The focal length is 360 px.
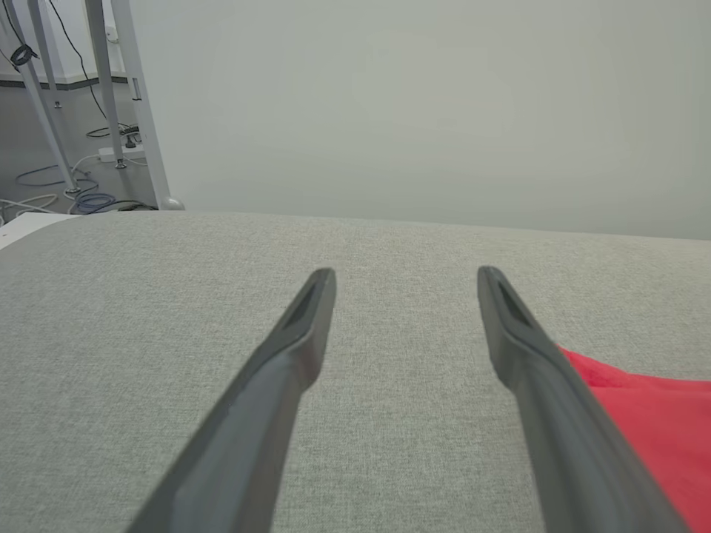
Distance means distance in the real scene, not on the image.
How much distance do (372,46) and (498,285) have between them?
1.833ft

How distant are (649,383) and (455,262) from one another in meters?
0.189

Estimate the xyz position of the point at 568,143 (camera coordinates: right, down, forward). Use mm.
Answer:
(371, -215, 587)

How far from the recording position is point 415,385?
0.242 metres

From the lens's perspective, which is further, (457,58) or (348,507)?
(457,58)

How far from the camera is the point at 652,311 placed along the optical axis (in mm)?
309

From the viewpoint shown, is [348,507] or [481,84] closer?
[348,507]

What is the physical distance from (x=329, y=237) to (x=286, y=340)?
325mm

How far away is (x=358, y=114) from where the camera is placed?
1.967 feet

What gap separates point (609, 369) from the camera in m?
0.246

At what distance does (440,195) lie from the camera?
0.671 m

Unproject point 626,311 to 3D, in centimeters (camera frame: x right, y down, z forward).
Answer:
(25.0, 4.2, 30.8)

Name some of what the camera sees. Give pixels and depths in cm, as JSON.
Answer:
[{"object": "pale wall", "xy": [437, 112], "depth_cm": 58.1}]

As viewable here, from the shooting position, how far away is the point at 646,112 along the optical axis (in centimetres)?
53.9

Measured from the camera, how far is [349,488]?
0.193 m

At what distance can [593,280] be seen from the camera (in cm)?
34.8

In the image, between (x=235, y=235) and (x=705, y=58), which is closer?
(x=235, y=235)

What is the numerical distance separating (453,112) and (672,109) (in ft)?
1.212
